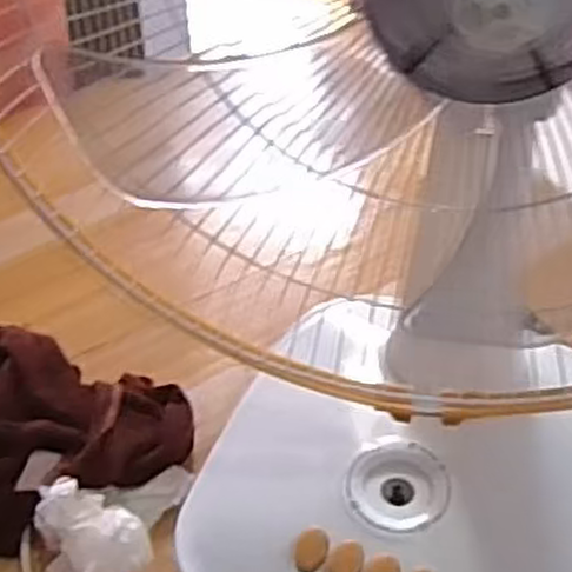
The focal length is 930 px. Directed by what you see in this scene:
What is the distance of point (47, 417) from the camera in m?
0.60

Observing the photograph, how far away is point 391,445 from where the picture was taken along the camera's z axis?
559mm

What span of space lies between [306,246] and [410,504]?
10.32 inches

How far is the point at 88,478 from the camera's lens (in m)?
0.57

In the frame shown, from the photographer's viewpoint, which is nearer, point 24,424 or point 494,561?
point 494,561

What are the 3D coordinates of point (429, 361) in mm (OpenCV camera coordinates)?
(90, 48, 585)

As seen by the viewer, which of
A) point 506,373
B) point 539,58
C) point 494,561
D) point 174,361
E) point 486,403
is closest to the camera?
point 539,58

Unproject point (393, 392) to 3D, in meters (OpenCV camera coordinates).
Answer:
(0.054, 0.053, 0.467)

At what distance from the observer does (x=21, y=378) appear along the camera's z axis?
0.61 meters

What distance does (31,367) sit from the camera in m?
0.62

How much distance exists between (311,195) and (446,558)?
1.048 ft

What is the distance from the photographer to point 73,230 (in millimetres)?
419

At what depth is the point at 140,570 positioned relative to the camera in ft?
1.88

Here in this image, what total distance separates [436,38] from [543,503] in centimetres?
31.6

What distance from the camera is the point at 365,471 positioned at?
55.2 cm

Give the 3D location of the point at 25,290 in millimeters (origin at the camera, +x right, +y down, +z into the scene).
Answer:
(-220, 3, 775)

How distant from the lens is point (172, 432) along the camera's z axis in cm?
62.6

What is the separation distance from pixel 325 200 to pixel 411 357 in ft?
0.65

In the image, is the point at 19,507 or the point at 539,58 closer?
the point at 539,58

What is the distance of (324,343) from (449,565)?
0.999ft

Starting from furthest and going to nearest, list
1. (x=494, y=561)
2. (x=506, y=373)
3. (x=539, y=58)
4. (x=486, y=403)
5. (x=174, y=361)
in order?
(x=174, y=361)
(x=506, y=373)
(x=494, y=561)
(x=486, y=403)
(x=539, y=58)

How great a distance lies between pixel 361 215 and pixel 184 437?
8.93 inches

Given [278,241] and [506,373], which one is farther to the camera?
[278,241]
